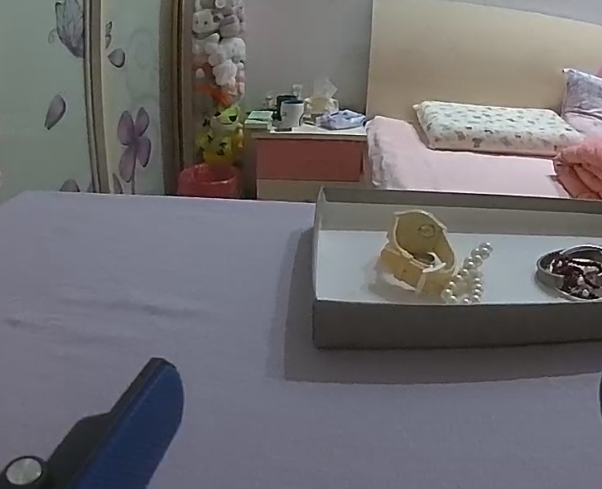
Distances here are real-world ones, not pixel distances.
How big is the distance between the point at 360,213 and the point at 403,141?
5.026ft

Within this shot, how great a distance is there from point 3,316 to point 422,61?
2113mm

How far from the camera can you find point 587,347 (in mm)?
299

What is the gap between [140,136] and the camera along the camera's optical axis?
1883mm

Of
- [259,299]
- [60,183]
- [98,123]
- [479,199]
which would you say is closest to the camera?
[259,299]

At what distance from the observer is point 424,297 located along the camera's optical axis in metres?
0.362

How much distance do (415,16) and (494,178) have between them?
94.1 centimetres

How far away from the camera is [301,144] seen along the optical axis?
201.8cm

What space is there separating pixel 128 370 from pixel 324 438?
126 millimetres

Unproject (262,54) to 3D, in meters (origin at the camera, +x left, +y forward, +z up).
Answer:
(0.198, 2.204, 0.856)

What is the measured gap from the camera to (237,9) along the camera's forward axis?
6.441 ft

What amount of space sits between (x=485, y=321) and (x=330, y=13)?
2.106 metres

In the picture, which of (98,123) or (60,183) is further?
(98,123)

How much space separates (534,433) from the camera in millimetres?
237

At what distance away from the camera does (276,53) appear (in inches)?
86.49

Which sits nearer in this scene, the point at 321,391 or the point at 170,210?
the point at 321,391

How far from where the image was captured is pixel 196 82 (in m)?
2.116

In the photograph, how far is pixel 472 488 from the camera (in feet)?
0.686

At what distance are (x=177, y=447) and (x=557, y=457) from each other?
0.630ft

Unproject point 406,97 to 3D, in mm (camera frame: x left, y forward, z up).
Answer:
(-459, 2175, 659)

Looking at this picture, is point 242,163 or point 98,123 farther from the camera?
point 242,163

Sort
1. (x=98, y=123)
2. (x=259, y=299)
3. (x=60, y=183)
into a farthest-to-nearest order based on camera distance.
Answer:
(x=98, y=123) → (x=60, y=183) → (x=259, y=299)

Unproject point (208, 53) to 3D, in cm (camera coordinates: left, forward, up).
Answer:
(41.4, 202.5, 79.3)
